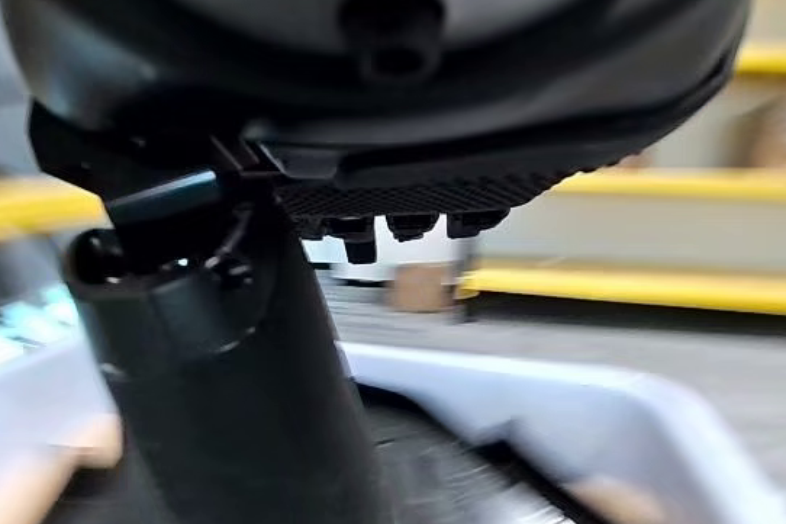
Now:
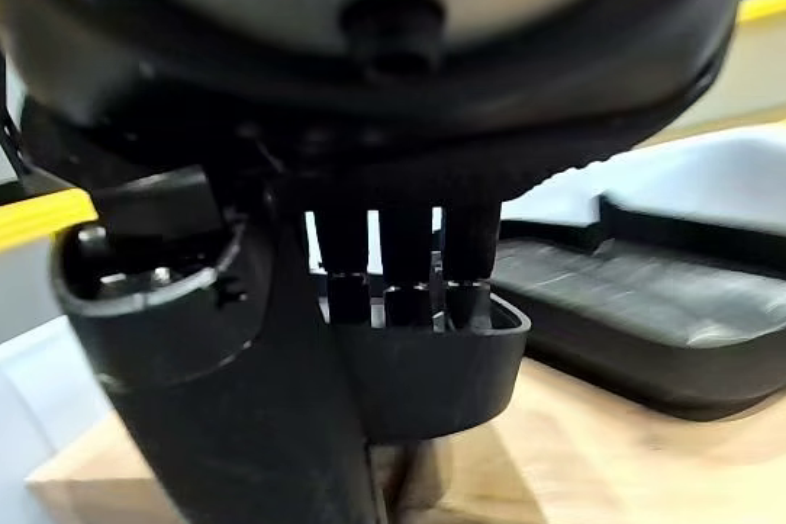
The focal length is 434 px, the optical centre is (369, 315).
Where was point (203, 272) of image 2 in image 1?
moved
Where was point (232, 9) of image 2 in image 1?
on the gripper
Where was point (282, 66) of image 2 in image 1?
on the gripper
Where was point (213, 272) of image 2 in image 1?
moved
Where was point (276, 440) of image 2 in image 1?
on the gripper
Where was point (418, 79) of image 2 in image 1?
on the gripper
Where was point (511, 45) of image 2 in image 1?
on the gripper
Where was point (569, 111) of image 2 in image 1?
on the gripper
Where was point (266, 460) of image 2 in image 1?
on the gripper
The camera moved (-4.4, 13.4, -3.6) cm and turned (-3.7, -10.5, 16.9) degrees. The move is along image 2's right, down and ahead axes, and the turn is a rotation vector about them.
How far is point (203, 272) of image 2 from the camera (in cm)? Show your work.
In image 1: it moved, so can't triangulate
Depth by eye ≈ 5.5 cm
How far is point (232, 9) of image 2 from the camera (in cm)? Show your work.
In image 1: it moves with the camera, so can't triangulate
Depth by eye ≈ 4.6 cm
